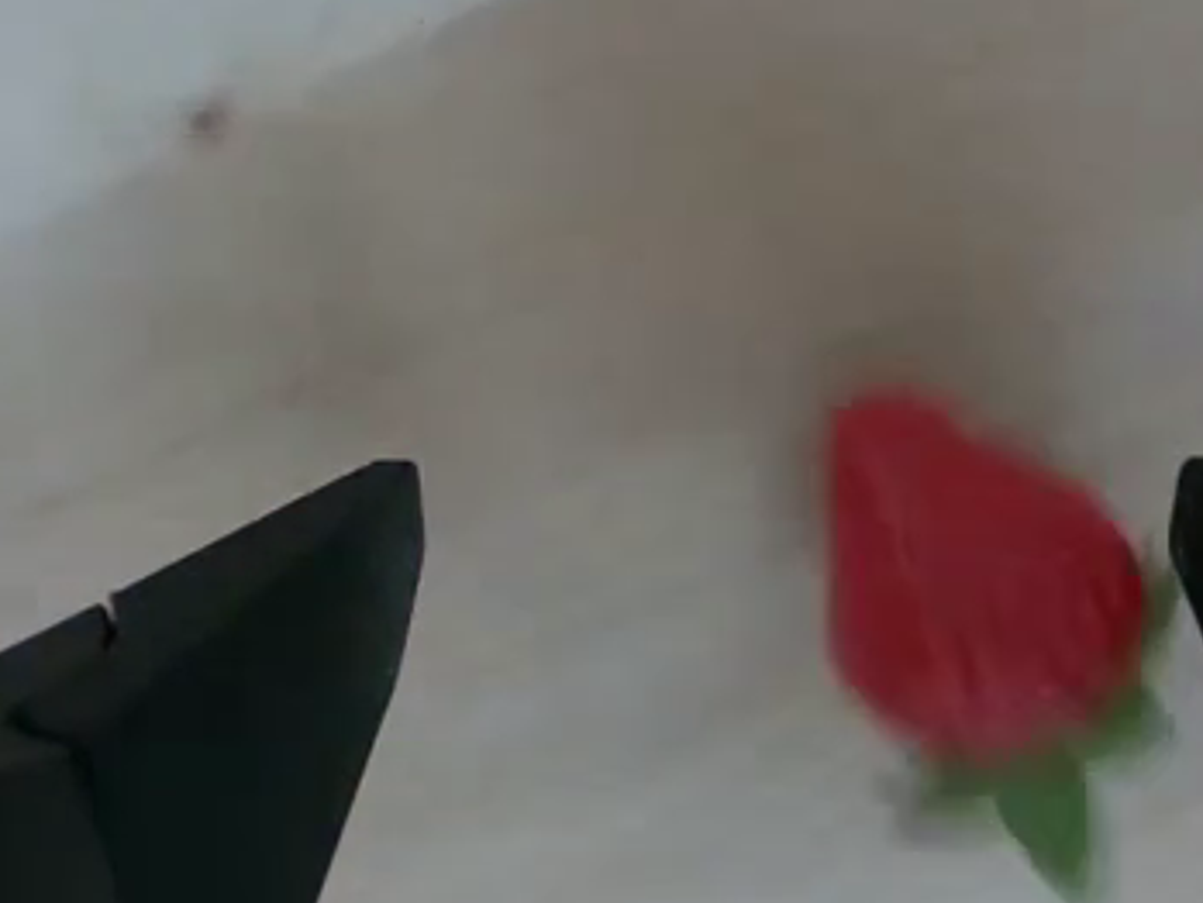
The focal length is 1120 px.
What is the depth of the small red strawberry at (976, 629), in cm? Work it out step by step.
Physical size ≈ 3.1 cm
Endpoints: (910, 746), (1065, 473)
Size in pixels = √((1065 - 910)² + (746 - 473)²) = 314 px
Distance from the camera = focal length · physical size / size in pixels = 1120 · 3.1 / 314 = 11.1 cm
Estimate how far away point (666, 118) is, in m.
0.112
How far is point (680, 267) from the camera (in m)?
0.117
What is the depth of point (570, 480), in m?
0.123
